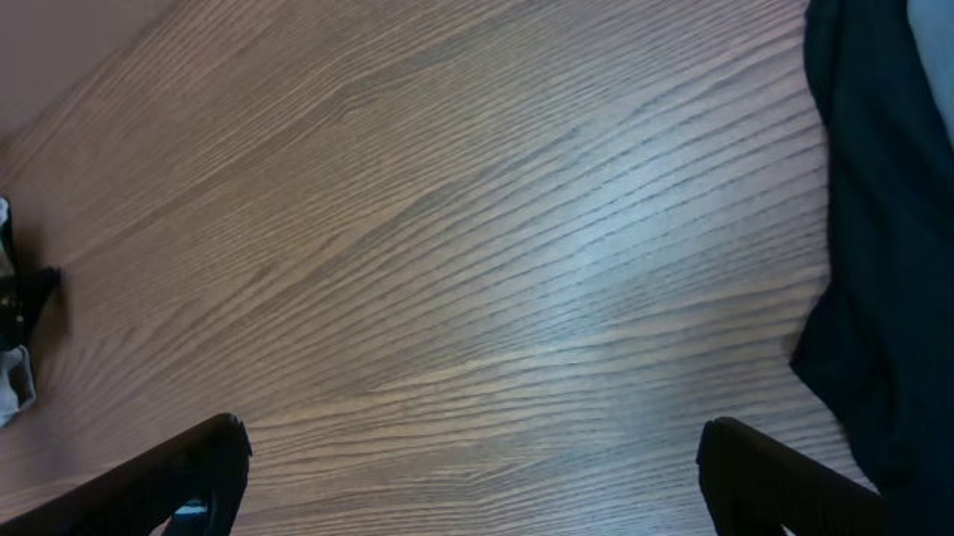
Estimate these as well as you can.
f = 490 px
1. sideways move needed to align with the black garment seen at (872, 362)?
0.193 m to the right, more or less.
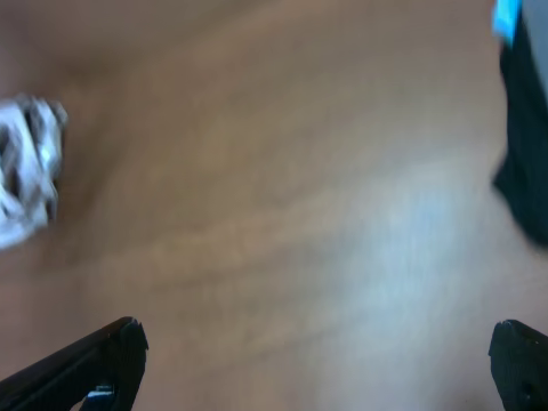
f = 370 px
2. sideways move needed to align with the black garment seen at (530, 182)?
0.240 m to the right, more or less.
